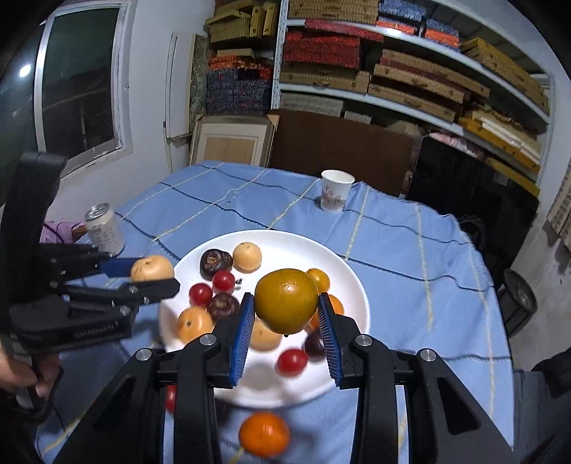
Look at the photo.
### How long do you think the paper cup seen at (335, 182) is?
9.5 cm

